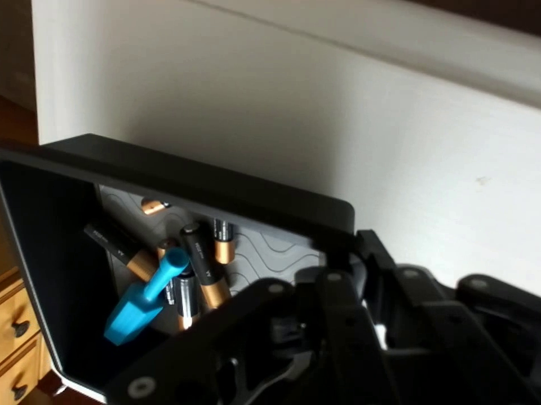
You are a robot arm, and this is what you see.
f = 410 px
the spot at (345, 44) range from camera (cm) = 18.6
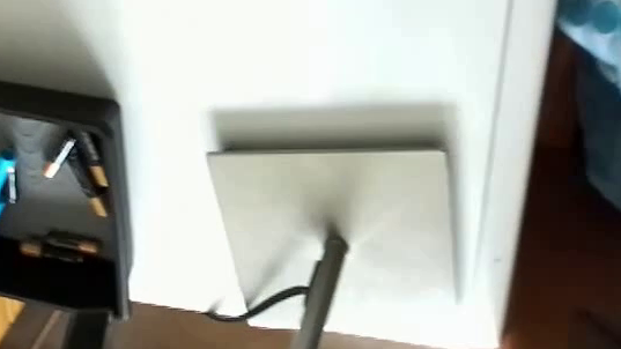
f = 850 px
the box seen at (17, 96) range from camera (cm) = 54.9
